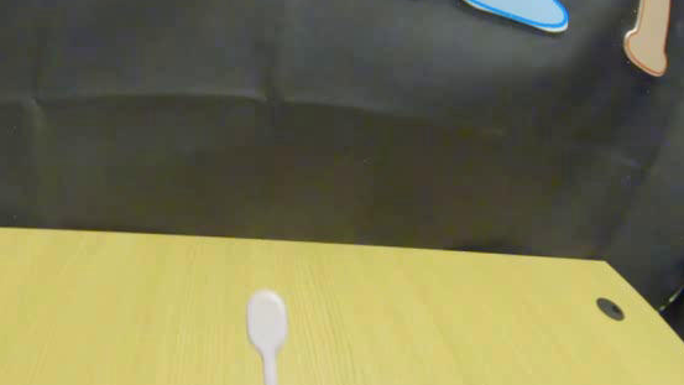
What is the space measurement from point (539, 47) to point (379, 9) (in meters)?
0.247

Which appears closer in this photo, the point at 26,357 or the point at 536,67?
the point at 26,357

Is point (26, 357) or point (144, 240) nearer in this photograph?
point (26, 357)

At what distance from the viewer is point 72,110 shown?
1.420 ft

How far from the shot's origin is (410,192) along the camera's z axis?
562 mm

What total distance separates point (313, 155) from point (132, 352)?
0.349 metres

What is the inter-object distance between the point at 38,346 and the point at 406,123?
52.0 centimetres

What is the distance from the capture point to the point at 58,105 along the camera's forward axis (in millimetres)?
426

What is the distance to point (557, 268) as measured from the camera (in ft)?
2.066

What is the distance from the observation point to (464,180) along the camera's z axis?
0.570 meters

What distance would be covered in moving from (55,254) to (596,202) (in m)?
0.869

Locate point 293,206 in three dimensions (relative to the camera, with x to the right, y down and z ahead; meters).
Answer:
(-0.066, 0.021, 0.539)

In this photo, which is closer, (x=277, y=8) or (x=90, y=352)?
(x=90, y=352)

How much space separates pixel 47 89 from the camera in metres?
0.414

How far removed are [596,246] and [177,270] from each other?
74.9 centimetres

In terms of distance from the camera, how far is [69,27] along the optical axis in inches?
15.61

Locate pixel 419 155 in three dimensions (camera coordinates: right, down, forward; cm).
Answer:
(10.9, -6.1, 54.5)

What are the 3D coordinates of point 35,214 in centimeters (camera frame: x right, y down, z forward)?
(-44.8, 1.6, 45.8)

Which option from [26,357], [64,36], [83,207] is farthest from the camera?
[83,207]

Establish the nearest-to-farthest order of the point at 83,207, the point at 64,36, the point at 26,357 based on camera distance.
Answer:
the point at 26,357, the point at 64,36, the point at 83,207

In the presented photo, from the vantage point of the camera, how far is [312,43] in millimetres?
471

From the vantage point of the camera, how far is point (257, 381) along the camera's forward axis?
29.2cm

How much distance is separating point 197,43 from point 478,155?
0.416 meters
